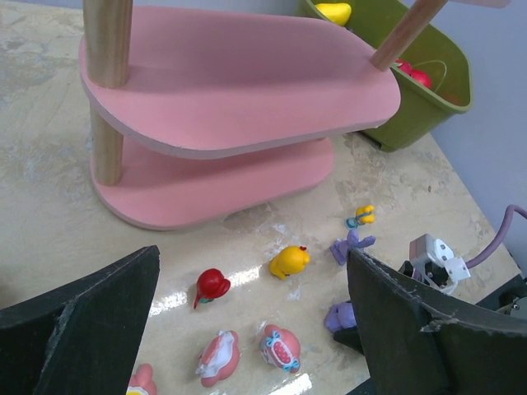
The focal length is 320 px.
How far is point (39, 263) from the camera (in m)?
0.345
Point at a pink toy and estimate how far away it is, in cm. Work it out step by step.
Pixel: (220, 355)
Edges: (205, 347), (233, 371)
Size in the image = √((233 − 205)² + (371 − 347)²) = 37 px
Physical size ≈ 3.8 cm
Depth = focal length × physical size / size in the image = 320 × 3.8 / 37 = 32.9 cm
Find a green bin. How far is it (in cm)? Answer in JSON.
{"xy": [432, 53], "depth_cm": 73.1}
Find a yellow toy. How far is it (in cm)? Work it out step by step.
Pixel: (291, 261)
Edges: (283, 249), (294, 273)
Size in the image = √((294 − 283)² + (273 − 249)²) = 26 px
Physical size ≈ 3.4 cm
Depth = focal length × physical size / size in the image = 320 × 3.4 / 26 = 41.8 cm
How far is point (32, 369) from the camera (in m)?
0.065
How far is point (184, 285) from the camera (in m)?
0.397
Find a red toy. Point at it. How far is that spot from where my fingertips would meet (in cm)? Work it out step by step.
Where the fingertips would meet: at (251, 253), depth ≈ 14.8 cm
Red toy: at (212, 285), depth ≈ 36.3 cm
Ahead = object depth − fingertip depth = 36.3 − 14.8 = 21.5 cm
Right of the fingertips ≈ -5.5 cm
Down from the fingertips ≈ 7.3 cm
Distance = √(ahead² + right² + down²) = √(21.5² + (-5.5)² + 7.3²) = 23.4 cm
